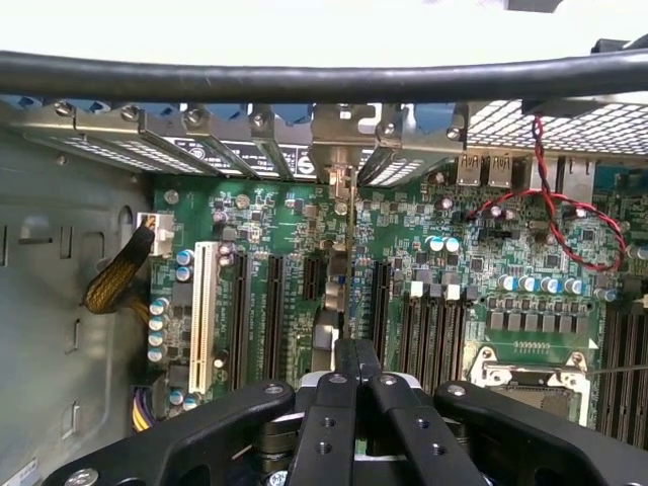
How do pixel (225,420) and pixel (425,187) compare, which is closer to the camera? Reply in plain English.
That's pixel (225,420).
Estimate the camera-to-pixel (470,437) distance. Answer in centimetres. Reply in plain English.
About 10.1 centimetres from the camera.
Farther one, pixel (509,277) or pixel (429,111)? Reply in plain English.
Pixel (509,277) is the farther one.
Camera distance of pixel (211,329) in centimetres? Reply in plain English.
Pixel (211,329) sits about 23.0 centimetres away.
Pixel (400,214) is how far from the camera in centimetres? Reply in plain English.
The depth is 23.5 centimetres.
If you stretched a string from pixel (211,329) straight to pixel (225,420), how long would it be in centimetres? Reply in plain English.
roughly 14.6 centimetres
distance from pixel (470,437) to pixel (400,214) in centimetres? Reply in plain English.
It comes to 15.1 centimetres.
